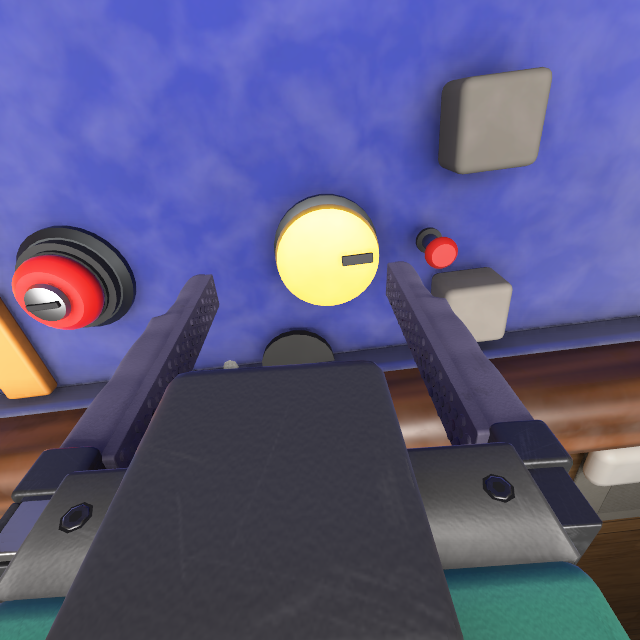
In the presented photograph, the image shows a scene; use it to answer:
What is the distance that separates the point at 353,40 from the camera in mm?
289

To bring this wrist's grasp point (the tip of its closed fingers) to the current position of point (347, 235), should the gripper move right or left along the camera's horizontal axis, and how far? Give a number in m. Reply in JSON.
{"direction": "right", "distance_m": 0.034}

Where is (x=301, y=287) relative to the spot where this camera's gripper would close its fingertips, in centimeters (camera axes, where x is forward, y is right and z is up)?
(18.4, -1.0, 1.5)

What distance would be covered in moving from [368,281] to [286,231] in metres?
0.096

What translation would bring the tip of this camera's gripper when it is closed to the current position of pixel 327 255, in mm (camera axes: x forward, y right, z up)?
(168, 16, 45)

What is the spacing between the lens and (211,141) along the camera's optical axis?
32.2 cm

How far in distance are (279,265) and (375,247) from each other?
94 mm

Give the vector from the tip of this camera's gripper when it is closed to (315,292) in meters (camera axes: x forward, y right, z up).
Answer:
(0.187, 0.004, 0.011)

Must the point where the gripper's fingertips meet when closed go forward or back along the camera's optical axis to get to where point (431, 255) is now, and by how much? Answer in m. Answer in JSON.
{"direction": "forward", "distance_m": 0.153}

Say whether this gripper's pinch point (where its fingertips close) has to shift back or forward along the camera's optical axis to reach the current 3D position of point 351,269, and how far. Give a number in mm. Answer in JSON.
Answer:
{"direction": "forward", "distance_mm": 176}

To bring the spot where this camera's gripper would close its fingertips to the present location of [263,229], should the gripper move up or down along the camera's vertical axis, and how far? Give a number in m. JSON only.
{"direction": "up", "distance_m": 0.077}

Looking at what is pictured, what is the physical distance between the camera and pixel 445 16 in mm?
284

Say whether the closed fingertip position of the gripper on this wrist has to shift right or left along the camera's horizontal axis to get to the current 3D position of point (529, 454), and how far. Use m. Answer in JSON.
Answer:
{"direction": "right", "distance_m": 0.051}

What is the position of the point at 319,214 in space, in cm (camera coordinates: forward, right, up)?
(31.8, 0.0, 9.6)

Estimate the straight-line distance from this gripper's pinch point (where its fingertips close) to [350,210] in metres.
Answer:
0.182

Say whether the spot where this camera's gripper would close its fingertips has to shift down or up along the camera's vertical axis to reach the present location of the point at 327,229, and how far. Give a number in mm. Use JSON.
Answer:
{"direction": "up", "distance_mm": 66}

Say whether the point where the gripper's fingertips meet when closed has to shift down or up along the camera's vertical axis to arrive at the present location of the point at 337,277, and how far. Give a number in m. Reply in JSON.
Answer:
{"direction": "up", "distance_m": 0.025}

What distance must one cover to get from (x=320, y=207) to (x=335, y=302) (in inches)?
3.82

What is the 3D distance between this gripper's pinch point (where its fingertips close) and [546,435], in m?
0.117

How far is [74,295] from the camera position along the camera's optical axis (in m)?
0.335
